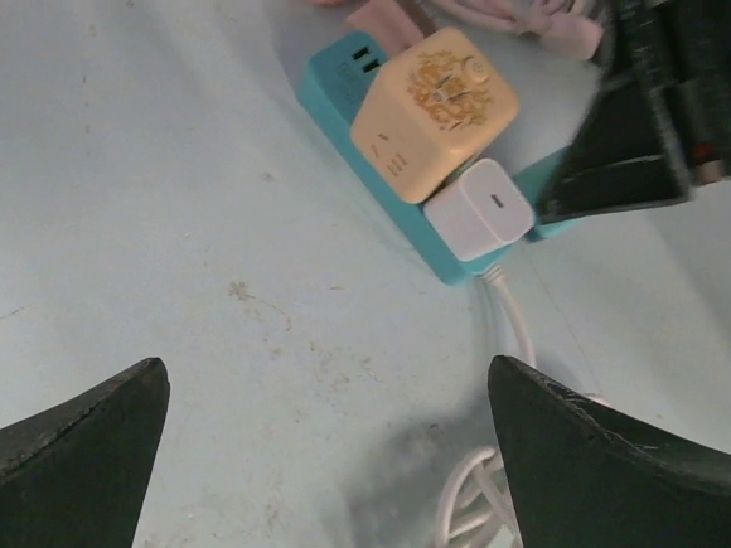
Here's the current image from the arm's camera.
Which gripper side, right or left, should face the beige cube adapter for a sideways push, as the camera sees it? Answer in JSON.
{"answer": "right"}

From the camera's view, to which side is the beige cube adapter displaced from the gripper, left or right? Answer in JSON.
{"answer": "right"}

